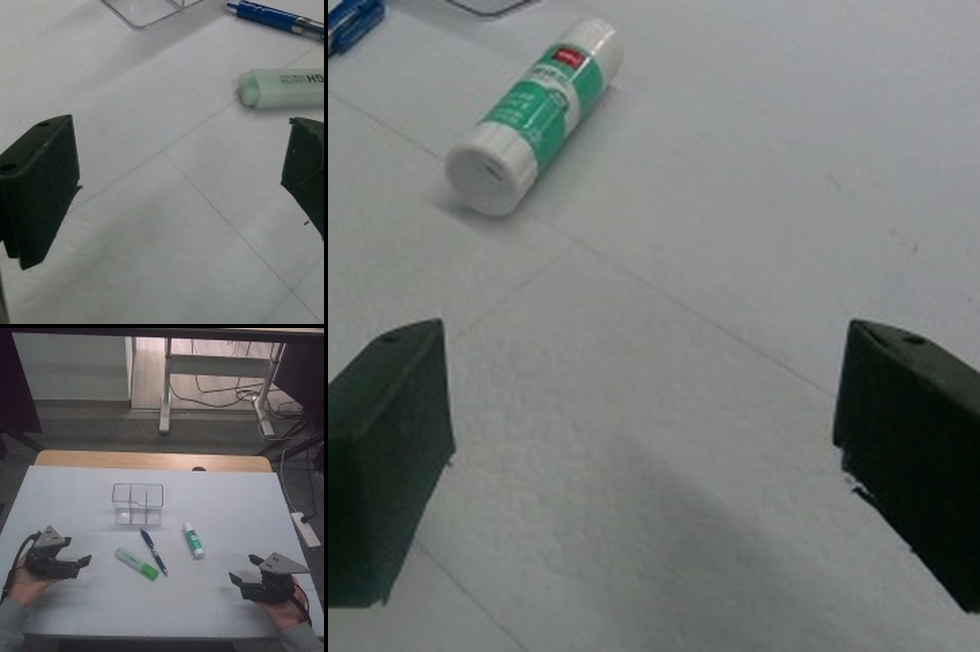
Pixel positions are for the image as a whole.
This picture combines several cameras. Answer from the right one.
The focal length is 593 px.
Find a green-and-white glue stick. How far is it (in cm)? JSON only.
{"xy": [535, 115], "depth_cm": 18.5}
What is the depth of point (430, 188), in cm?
19.6
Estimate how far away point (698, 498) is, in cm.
13.3
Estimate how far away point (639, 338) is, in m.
0.16
